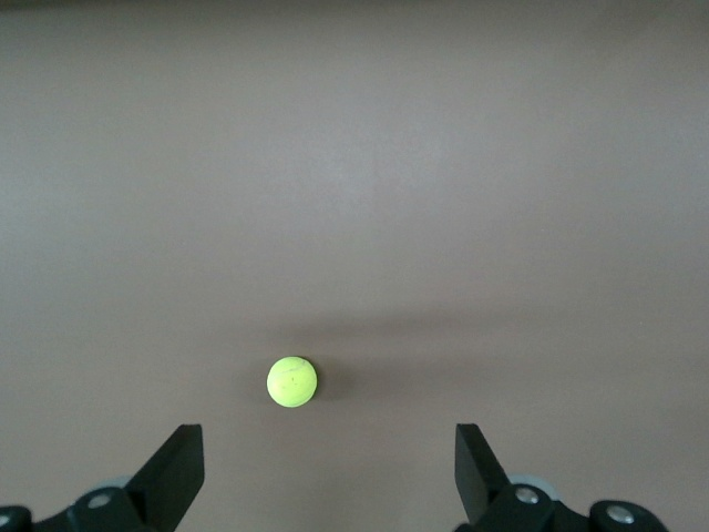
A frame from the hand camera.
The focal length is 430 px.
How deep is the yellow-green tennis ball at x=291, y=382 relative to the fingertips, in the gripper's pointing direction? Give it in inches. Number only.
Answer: 15.1
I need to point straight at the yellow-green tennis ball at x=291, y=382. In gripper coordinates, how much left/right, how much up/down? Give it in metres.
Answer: left by 0.076, down by 0.117
